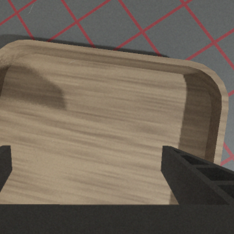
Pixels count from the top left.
**Question:** Camera distance of the spot at (149, 54)? (Unit: cm)
**Answer:** around 24.2 centimeters

**Question:** How far away does the spot at (205, 60) sit from the point where this was shot? (Unit: cm)
**Answer:** around 24.0 centimeters

**Question:** Using depth, how far is the spot at (161, 136) from the spot at (205, 60)? (Unit: cm)
**Answer:** around 8.0 centimeters

**Question:** Compute the depth of the tray located at (96, 121) in camera coordinates. (Unit: cm)
**Answer:** around 23.4 centimeters

**Question:** In this photo, does the spot at (228, 91) lie less than 60 centimeters from the point the shot was taken from? Return a boolean.
**Answer:** true

**Question:** Checking: how far is the spot at (199, 139) from my camera right now? (Unit: cm)
**Answer:** around 22.9 centimeters

**Question:** How far back from the lens is the spot at (62, 105)? (Unit: cm)
**Answer:** around 23.6 centimeters

